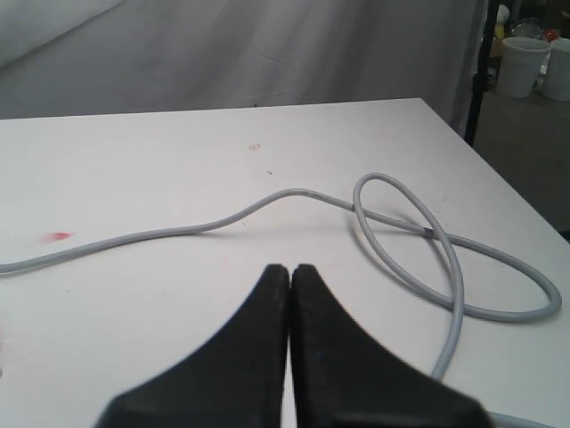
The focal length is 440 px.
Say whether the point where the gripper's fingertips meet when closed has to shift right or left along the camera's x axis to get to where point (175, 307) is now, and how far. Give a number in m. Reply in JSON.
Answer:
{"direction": "left", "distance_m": 0.086}

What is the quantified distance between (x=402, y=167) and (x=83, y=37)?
0.673 m

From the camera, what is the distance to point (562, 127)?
2249mm

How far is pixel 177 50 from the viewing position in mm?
891

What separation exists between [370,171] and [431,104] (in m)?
0.629

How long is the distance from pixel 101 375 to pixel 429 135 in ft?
1.547

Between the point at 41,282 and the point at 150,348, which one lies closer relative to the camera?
the point at 150,348

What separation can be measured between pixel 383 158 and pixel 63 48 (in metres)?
0.670

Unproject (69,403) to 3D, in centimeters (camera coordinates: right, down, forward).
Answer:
(-13.5, 13.1, 27.9)

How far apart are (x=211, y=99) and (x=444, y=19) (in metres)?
0.531

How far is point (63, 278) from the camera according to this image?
36.9 cm

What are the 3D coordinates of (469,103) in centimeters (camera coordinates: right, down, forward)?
(45.1, -22.0, 107.4)

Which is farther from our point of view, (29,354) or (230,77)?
(230,77)

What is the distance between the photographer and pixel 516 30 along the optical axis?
2.877m

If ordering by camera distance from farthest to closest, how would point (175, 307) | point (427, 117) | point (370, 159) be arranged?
point (427, 117) → point (370, 159) → point (175, 307)

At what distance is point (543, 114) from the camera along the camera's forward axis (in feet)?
7.820

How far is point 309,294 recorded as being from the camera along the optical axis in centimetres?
9.8

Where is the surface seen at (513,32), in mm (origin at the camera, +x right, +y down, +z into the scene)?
(1487, -1050, 2871)

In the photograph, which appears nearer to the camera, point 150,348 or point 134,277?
point 150,348

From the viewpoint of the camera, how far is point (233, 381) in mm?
62

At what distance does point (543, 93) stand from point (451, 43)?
6.476 feet

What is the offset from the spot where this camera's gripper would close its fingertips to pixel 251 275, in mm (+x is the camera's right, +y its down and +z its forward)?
(-29, 35, 251)

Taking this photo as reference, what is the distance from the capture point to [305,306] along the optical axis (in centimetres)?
9.2

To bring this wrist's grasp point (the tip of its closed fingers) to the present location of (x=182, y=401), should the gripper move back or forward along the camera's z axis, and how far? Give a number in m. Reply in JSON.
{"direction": "back", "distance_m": 0.065}

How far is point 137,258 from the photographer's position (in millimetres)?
389

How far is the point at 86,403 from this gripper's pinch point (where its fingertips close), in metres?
0.225

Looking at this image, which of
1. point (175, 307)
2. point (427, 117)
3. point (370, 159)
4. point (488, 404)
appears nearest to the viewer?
point (488, 404)
